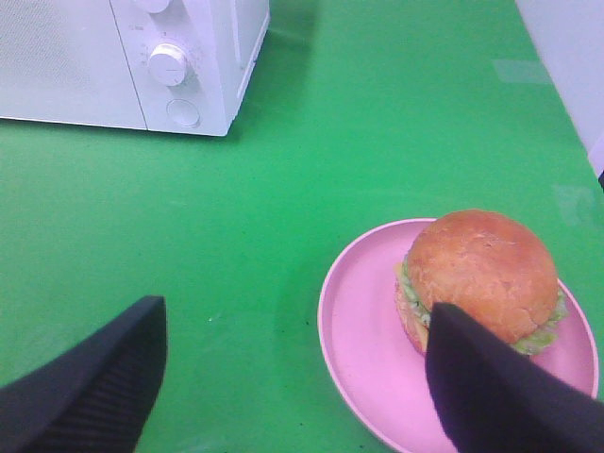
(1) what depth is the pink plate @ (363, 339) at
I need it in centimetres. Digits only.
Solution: 37.2
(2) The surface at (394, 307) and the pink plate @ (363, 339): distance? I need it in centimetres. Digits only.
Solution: 4.0
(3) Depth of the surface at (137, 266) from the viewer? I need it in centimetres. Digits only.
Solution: 42.9
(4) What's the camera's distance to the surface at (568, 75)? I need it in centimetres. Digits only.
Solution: 59.2
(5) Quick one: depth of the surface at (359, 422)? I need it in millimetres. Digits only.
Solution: 337
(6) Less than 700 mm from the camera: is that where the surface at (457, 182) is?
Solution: Yes
